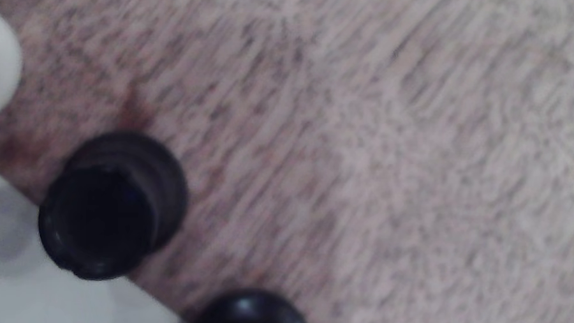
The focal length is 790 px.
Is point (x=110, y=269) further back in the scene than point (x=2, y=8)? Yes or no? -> no
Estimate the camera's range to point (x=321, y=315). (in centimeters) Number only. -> 13.3
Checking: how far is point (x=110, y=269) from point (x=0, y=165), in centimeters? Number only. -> 4.2
